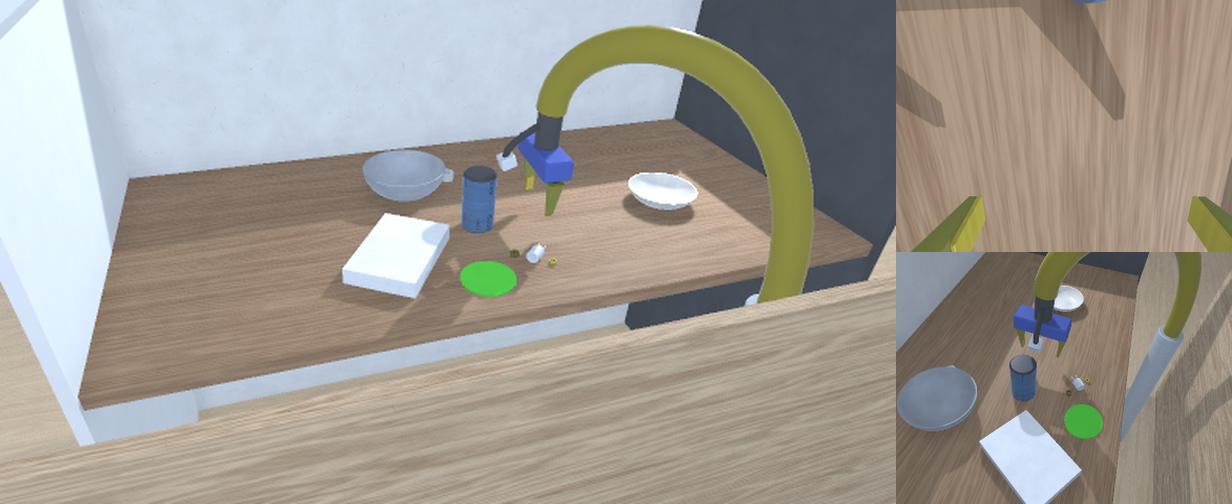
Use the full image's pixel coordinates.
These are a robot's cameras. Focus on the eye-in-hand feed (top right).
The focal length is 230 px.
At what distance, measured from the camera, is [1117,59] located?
13.2 centimetres

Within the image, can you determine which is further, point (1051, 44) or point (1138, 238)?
point (1138, 238)

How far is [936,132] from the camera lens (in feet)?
0.473

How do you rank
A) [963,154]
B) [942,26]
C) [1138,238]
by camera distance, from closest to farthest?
[942,26], [963,154], [1138,238]

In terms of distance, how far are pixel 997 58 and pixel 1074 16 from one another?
1.90 inches

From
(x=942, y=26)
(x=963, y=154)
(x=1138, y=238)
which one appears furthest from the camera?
(x=1138, y=238)

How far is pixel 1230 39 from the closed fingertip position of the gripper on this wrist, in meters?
0.122

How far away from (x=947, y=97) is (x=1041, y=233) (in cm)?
11.6

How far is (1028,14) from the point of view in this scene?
12.3 cm

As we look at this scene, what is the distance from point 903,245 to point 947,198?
58 mm

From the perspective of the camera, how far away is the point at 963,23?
12.4cm

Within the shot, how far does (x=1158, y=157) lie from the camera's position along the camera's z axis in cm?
15.4

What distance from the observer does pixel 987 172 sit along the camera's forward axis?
0.155m

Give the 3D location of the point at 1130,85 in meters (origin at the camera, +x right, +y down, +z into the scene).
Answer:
(0.039, -0.024, 0.138)

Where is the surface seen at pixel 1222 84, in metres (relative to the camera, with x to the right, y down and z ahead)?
(0.095, -0.025, 0.139)

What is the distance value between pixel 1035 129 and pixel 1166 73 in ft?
0.279

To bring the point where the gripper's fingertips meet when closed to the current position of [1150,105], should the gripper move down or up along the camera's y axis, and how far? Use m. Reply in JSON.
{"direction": "up", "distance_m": 0.053}

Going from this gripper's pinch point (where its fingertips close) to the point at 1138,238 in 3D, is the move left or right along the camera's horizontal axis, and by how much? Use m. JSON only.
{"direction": "right", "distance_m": 0.046}

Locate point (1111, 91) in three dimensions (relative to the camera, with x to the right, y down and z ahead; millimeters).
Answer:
(28, -20, 139)

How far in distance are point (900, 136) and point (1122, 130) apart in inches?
5.47

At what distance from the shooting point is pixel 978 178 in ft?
0.513

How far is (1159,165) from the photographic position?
15.6 cm

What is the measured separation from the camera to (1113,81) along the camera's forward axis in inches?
5.37

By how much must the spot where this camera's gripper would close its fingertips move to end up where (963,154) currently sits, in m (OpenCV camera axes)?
(-0.075, -0.021, 0.035)

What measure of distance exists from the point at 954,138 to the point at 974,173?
0.027 metres
